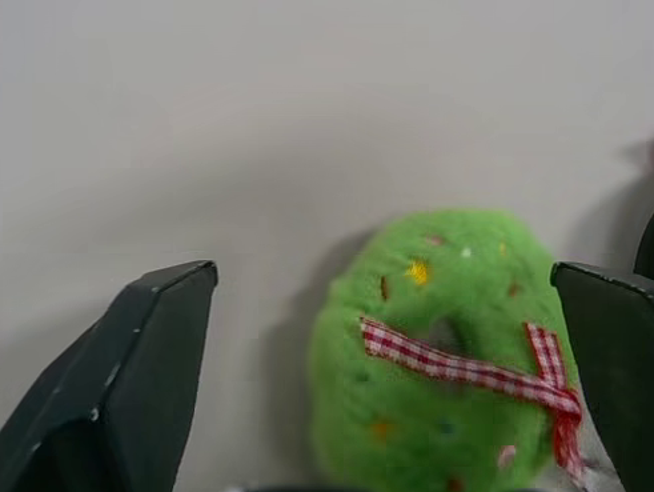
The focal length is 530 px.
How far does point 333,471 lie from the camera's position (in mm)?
111

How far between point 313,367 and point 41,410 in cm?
6.7

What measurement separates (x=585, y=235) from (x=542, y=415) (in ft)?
0.232

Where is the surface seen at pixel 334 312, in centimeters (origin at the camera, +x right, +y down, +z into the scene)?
(0.2, 1.5, 12.2)

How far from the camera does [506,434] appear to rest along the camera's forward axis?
0.111 m

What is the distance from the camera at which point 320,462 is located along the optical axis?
11.6 cm

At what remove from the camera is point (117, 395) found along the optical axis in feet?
0.204

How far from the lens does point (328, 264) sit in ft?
0.472

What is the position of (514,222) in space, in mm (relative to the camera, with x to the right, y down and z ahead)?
(51, -7, 141)

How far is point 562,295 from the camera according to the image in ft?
0.337

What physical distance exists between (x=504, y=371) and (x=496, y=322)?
0.012m

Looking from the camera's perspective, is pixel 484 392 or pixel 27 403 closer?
pixel 27 403

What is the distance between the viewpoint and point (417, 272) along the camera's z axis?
0.125 meters

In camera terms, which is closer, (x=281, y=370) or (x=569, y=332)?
(x=569, y=332)

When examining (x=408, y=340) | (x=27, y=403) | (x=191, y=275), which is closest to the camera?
(x=27, y=403)

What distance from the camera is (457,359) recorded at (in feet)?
0.384

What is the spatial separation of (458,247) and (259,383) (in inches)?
2.28
